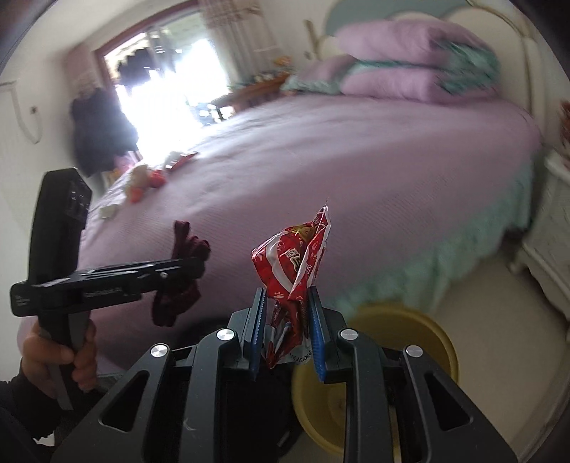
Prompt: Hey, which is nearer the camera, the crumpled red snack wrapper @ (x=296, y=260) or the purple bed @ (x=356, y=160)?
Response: The crumpled red snack wrapper.

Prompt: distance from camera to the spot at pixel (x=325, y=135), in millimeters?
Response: The spot at pixel (x=325, y=135) sits about 396 mm away.

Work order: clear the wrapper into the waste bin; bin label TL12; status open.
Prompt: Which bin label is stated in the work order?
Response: TL12

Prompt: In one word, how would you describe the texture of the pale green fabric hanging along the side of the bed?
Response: Ruffled

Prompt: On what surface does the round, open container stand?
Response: It stands on the floor.

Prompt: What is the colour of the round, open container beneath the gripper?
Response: The round, open container is yellow.

